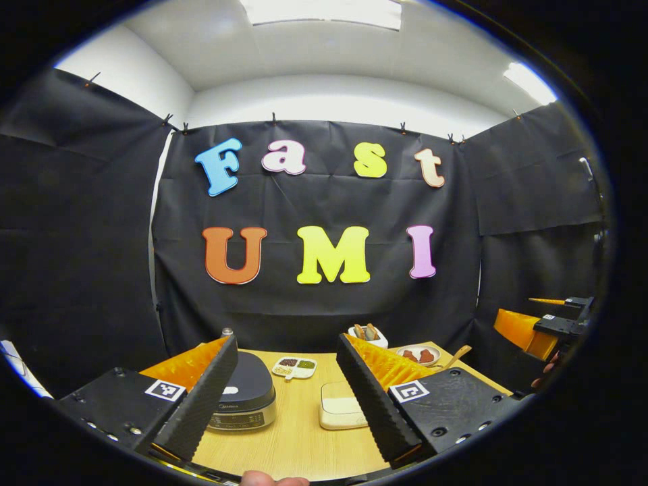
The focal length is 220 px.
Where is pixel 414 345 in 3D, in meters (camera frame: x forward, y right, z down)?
(0.783, 0.412, 0.495)

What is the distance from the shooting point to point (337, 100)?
119.5cm

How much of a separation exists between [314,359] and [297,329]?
19.1cm

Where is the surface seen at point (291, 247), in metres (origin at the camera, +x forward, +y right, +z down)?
(0.956, -0.143, 0.022)

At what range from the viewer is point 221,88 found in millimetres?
1079

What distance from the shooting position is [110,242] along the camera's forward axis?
555mm

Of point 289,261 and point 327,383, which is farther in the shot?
point 289,261

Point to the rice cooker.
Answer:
[243,395]

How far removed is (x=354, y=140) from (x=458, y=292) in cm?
103.9

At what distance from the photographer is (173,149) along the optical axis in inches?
34.56

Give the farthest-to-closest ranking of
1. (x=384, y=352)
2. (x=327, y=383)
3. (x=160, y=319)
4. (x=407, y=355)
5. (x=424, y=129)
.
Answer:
(x=424, y=129), (x=160, y=319), (x=407, y=355), (x=327, y=383), (x=384, y=352)

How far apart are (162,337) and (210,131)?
4.326 ft

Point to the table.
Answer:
(297, 432)

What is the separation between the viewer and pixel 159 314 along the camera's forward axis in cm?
79.9

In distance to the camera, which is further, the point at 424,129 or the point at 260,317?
the point at 424,129

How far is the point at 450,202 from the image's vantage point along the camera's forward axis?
99.6 cm

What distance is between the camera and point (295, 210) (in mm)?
982

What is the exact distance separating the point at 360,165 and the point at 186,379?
3.688 feet

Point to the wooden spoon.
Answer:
(459, 354)

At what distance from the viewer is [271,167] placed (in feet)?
3.240
